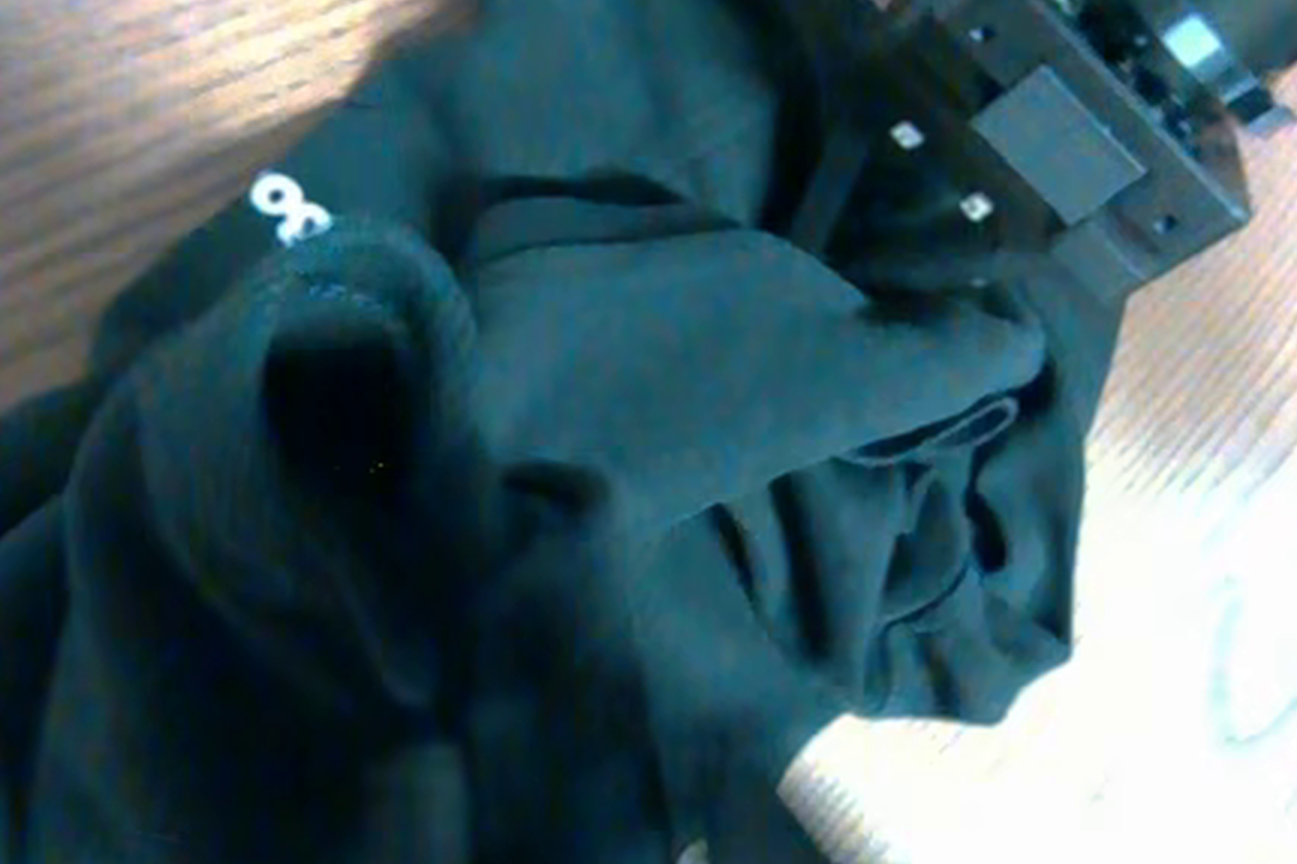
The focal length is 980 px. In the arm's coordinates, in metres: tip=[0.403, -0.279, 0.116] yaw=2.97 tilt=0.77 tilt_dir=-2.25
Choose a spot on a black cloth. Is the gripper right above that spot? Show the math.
Black cloth: at (531, 486)
Going straight down, the gripper lands at: (329, 673)
Gap right in the picture ~ 0.022 m
Gap up in the picture ~ 0.035 m
Picture right, in the arm's axes = (cos(yaw), sin(yaw)) = (cos(2.97), sin(2.97)) = (-0.985, 0.171)
Picture up, in the arm's axes = (-sin(yaw), cos(yaw)) = (-0.171, -0.985)
Move = gap right * picture right + gap up * picture up = 0.022 * (-0.985, 0.171) + 0.035 * (-0.171, -0.985) = (-0.028, -0.031) m
Target = tip + move = (0.403, -0.279) + (-0.028, -0.031) = (0.375, -0.310) m
Distance to move = sqrt((-0.028)**2 + (-0.031)**2) = 0.042 m
Lined up (within 0.02 m)? 0.042 >= 0.02, so no
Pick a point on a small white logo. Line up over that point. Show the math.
Small white logo: at (278, 197)
Going straight down, the gripper lands at: (329, 673)
Gap right in the picture ~ -0.019 m
Gap up in the picture ~ 0.093 m
Picture right, in the arm's axes = (cos(yaw), sin(yaw)) = (cos(2.97), sin(2.97)) = (-0.985, 0.171)
Picture up, in the arm's axes = (-sin(yaw), cos(yaw)) = (-0.171, -0.985)
Move = gap right * picture right + gap up * picture up = -0.019 * (-0.985, 0.171) + 0.093 * (-0.171, -0.985) = (0.003, -0.095) m
Target = tip + move = (0.403, -0.279) + (0.003, -0.095) = (0.406, -0.374) m
Distance to move = sqrt(0.003**2 + (-0.095)**2) = 0.095 m
Lined up before moving (within 0.02 m)? 0.095 >= 0.02, so no
